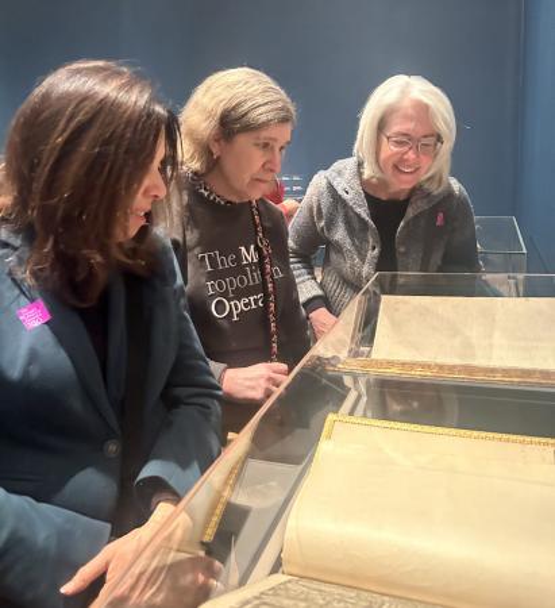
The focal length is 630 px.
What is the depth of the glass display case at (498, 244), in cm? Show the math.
Opposite edges: (501, 216), (501, 273)
Real span ≈ 21.9 cm
Span in the image = 273 - 216 = 57 px
Depth = focal length × real span / span in the image = 630 × 21.9 / 57 = 242.1 cm
